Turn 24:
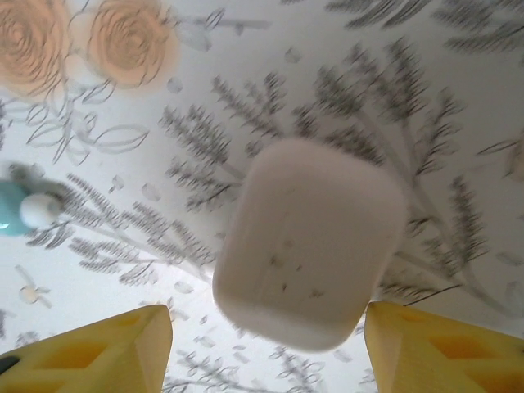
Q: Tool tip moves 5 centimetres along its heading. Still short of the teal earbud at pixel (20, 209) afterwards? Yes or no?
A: no
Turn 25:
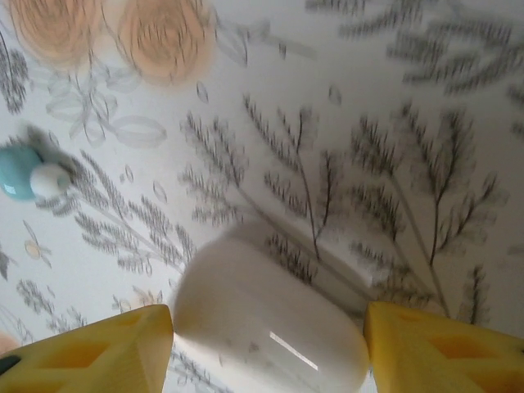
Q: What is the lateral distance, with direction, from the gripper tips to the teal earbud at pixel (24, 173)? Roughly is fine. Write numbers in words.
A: left nine centimetres
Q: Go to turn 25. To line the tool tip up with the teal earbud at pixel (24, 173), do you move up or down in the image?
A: up
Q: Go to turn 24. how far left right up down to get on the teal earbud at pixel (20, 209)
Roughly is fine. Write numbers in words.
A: left nine centimetres, up two centimetres
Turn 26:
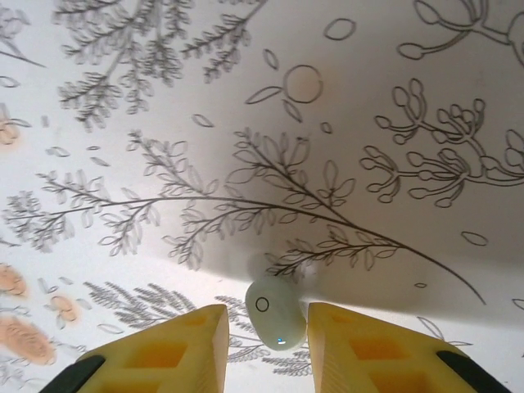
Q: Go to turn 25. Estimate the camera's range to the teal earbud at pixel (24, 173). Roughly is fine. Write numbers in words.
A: eleven centimetres
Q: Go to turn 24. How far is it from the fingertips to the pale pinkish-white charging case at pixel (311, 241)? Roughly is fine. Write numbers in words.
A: three centimetres
